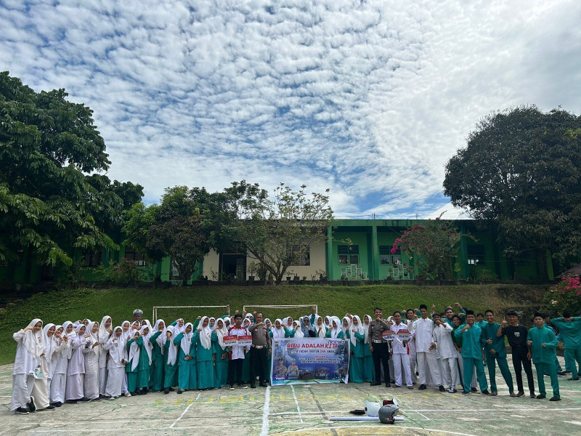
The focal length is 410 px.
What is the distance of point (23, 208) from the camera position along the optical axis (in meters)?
17.4

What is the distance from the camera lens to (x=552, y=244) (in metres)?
19.9

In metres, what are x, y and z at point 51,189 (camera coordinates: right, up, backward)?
(-11.86, 1.42, -20.17)

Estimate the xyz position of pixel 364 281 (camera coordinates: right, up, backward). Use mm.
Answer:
(3843, -3313, -21219)

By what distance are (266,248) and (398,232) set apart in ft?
31.6

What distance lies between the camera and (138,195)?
82.8 feet

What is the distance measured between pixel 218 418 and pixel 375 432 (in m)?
2.54

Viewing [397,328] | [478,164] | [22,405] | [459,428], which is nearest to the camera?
[459,428]

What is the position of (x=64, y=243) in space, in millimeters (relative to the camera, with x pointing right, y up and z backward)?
(-11652, -1332, -21031)

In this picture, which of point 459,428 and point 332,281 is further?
point 332,281

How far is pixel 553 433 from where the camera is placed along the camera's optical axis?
5496 mm

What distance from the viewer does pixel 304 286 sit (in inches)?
799

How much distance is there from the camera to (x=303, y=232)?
67.5ft

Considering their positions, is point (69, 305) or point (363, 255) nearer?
point (69, 305)

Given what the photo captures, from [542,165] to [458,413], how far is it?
1734cm

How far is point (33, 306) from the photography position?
1878cm

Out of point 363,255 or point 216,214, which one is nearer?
point 216,214

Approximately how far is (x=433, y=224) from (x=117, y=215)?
693 inches

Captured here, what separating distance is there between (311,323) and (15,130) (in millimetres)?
16125

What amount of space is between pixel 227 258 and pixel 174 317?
322 inches

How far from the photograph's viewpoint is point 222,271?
2442 centimetres

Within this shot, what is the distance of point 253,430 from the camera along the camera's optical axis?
582 centimetres

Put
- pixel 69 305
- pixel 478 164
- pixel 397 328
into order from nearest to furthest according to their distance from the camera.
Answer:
1. pixel 397 328
2. pixel 69 305
3. pixel 478 164
